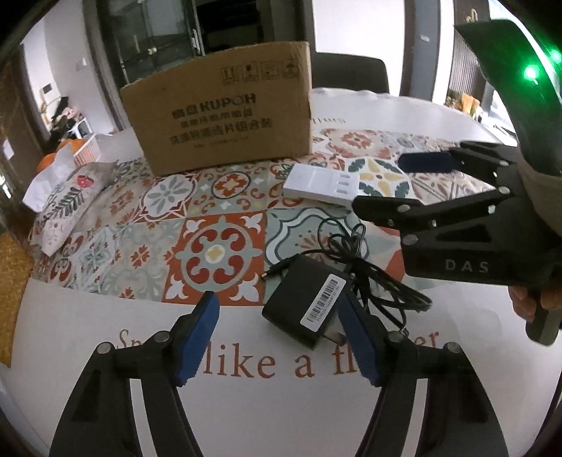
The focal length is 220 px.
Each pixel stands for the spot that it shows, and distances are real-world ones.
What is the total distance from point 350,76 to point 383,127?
45.0cm

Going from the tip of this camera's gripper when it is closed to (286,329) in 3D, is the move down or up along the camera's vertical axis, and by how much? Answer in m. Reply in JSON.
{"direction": "down", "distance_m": 0.021}

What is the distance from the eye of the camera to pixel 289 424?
10.3 centimetres

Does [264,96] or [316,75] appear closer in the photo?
[264,96]

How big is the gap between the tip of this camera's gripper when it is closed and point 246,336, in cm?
4.5

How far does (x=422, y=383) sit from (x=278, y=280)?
144 mm

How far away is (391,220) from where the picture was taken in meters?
0.110

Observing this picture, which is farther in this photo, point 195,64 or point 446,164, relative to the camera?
point 195,64

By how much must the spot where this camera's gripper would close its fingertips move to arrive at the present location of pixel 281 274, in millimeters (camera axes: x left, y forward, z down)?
(-3, 42, -7)

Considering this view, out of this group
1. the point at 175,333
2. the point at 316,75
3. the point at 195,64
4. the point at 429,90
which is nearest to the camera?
the point at 175,333

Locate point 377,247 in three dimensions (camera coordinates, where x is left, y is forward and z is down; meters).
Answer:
(-0.089, 0.179, 0.008)

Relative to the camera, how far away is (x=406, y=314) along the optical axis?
140 mm

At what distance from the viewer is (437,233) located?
7.5 cm

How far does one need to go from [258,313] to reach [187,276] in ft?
0.241

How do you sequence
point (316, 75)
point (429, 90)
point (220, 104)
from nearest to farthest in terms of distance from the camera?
1. point (220, 104)
2. point (316, 75)
3. point (429, 90)

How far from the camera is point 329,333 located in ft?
0.447

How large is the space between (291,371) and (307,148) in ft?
0.799

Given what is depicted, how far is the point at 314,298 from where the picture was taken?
127 millimetres

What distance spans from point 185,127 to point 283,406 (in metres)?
0.295

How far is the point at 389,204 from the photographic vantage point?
114mm

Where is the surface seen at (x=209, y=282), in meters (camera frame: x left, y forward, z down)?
(0.059, 0.174, 0.036)

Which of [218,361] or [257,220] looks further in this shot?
[257,220]

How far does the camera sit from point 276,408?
11.2cm

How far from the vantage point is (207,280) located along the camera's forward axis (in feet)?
0.576

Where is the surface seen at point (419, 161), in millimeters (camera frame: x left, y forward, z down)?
(-118, 144, -65)

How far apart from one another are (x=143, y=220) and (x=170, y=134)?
0.374 feet

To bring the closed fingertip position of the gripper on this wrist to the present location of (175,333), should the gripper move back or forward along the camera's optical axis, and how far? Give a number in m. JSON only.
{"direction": "back", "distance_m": 0.054}
